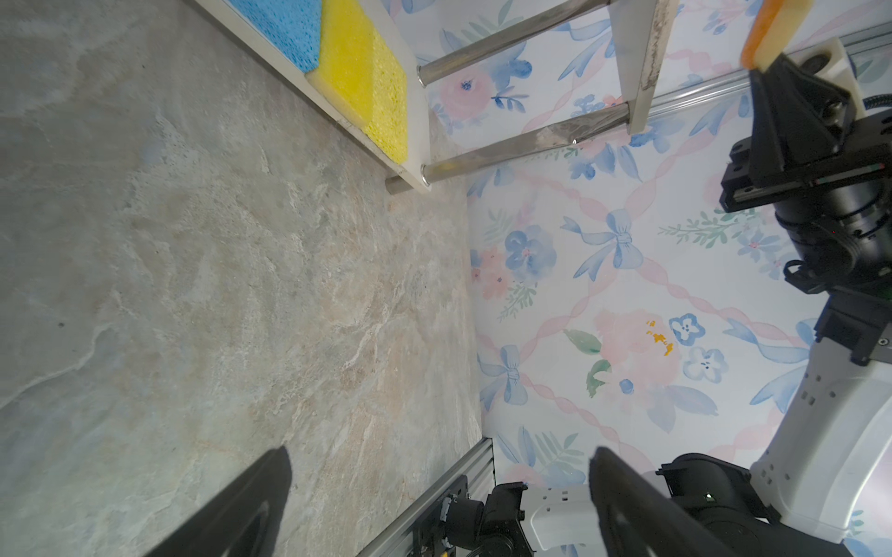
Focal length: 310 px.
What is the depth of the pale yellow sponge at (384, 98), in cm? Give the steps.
True size ≈ 13.0 cm
Edges: (384, 40), (385, 153)
Apparent size = √((385 - 384)² + (153 - 40)²) = 113 px
Depth = focal length × true size / apparent size = 310 × 13.0 / 113 = 35.7 cm
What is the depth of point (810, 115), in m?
0.220
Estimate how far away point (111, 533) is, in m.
0.179
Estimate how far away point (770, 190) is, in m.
0.256
